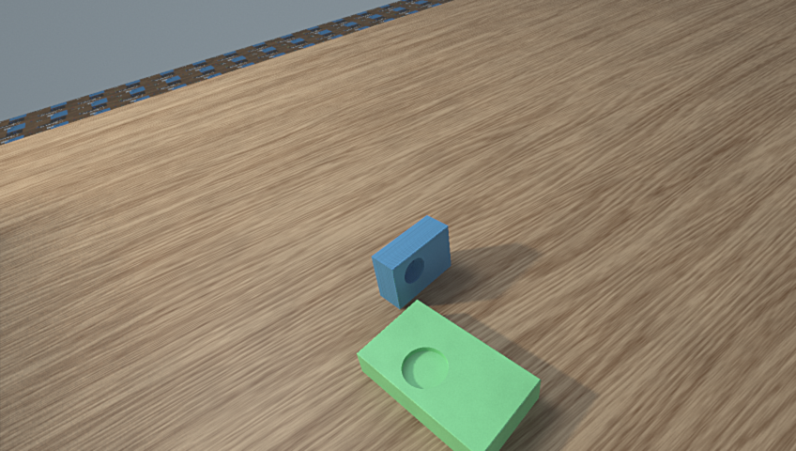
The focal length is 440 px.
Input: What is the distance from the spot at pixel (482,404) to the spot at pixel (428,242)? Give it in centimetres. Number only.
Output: 12.2
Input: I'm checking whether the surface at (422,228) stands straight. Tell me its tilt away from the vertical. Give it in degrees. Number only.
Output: 90
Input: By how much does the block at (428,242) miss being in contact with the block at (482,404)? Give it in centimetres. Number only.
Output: 1.7
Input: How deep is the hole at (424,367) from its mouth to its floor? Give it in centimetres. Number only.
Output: 0.4
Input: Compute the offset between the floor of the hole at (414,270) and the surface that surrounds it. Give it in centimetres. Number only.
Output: 1.1
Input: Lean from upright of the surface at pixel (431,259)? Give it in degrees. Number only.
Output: 0
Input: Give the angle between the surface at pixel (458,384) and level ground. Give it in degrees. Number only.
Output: 0
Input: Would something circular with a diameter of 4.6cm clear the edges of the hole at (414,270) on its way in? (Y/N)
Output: N
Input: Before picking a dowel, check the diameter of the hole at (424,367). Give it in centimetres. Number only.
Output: 2.9
